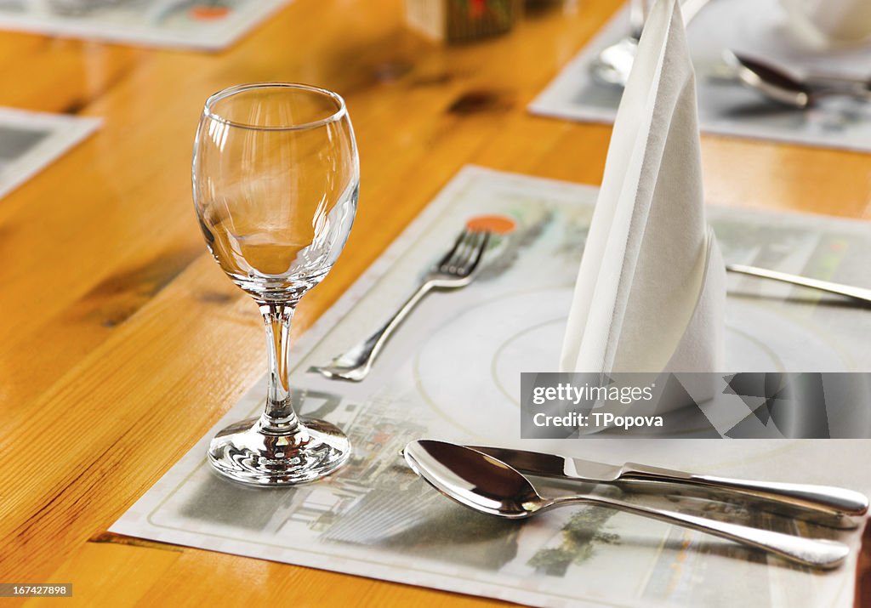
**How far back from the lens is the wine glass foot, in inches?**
Looks like 27.6 inches.

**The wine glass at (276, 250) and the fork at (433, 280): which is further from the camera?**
The fork, I'd say.

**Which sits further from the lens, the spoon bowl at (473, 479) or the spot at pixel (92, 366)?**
The spot at pixel (92, 366), it's more distant.

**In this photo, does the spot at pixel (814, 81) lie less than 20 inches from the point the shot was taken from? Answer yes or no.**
no

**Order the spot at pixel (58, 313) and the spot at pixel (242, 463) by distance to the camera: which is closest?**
The spot at pixel (242, 463) is nearer.

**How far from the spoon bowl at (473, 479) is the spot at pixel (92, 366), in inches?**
Around 8.5 inches.

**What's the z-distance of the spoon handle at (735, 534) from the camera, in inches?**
Close to 25.4 inches.

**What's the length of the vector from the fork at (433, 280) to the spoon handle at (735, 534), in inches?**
approx 10.1 inches

